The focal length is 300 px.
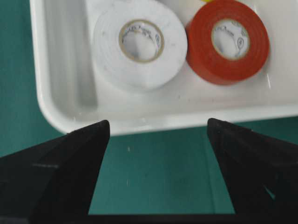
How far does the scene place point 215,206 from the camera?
254 millimetres

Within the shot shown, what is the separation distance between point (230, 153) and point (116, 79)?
0.142 meters

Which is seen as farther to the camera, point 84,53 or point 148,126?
point 84,53

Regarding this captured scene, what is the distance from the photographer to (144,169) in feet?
0.809

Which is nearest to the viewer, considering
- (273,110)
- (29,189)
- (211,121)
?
(29,189)

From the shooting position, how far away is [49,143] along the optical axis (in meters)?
0.111

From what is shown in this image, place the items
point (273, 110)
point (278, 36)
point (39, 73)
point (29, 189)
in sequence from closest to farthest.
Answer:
point (29, 189) < point (39, 73) < point (273, 110) < point (278, 36)

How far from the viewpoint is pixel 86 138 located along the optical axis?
4.66 inches

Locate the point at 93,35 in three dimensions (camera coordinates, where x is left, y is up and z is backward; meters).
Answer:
(0.042, 0.064, -0.239)

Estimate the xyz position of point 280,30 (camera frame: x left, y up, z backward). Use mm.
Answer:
(-121, 78, -274)

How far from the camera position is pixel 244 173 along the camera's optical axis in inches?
4.91

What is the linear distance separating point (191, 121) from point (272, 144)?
4.51 inches

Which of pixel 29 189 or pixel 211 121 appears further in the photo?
pixel 211 121

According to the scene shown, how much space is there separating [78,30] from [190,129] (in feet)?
0.411

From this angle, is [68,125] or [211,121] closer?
[211,121]

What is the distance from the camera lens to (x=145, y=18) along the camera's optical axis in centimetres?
24.4

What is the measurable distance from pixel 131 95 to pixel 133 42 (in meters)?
0.045

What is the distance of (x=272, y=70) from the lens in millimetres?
279

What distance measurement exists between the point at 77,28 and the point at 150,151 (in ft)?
0.391

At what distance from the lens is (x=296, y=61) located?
0.862 ft

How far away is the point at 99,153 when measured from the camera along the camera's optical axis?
13.7cm

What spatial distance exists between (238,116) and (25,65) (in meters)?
0.170

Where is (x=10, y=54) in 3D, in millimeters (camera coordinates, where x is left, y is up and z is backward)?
(108, 48, -238)
